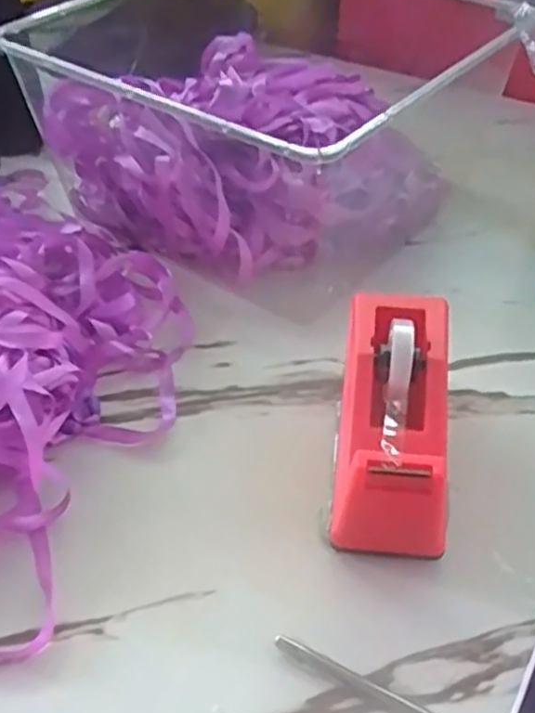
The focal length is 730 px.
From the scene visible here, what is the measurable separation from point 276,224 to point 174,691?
0.346 meters

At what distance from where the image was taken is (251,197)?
0.566 meters

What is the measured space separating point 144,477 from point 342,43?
2.215 ft

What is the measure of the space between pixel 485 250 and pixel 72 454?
0.372 m

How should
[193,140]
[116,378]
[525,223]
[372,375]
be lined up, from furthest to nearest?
[525,223] > [193,140] > [116,378] > [372,375]

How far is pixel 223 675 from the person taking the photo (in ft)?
1.116

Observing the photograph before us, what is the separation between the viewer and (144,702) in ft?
1.086

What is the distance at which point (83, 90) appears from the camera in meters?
0.589

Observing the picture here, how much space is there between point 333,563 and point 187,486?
0.099 m

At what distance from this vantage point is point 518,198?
0.695 meters

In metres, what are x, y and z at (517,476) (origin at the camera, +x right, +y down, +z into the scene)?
(0.151, 0.073, 0.433)

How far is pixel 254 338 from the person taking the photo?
528 mm

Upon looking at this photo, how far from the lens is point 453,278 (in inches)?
22.82

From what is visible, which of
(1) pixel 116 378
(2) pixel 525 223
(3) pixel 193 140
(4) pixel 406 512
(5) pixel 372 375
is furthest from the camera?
(2) pixel 525 223

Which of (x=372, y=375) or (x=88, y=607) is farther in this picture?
(x=372, y=375)

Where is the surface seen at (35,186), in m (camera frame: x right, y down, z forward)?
(-0.209, -0.151, 0.686)

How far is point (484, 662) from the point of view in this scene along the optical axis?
0.343 meters

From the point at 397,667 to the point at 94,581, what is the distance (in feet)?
0.532

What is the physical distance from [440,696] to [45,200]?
516 mm

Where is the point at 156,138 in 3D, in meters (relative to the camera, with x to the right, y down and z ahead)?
(-0.080, -0.155, 0.551)

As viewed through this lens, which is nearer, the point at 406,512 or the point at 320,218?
the point at 406,512

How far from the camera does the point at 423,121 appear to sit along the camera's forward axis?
27.76 inches
